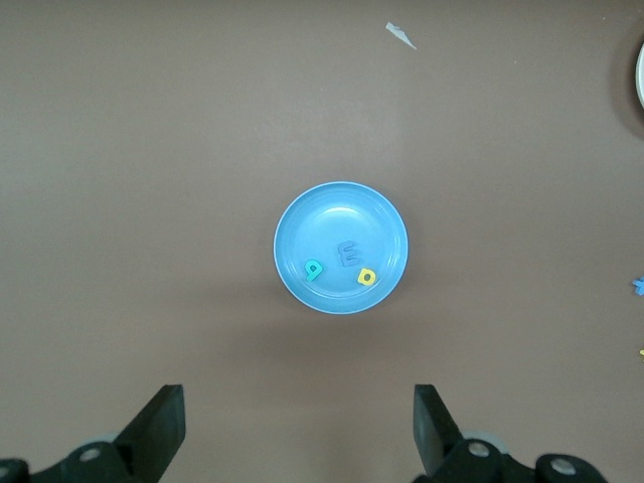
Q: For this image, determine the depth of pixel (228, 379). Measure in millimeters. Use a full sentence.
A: The estimated depth of pixel (228, 379) from the camera is 619 mm.
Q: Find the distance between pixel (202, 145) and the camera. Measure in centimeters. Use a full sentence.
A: Pixel (202, 145) has a depth from the camera of 57.4 cm.
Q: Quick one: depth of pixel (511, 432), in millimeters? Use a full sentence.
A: Relative to the camera, pixel (511, 432) sits at a depth of 637 mm.
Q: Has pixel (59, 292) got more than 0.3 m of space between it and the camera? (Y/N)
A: Y.
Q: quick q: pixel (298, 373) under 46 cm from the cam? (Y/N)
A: N.
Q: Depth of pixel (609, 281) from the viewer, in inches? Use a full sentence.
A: Measured from the camera, pixel (609, 281) is 23.9 in away.
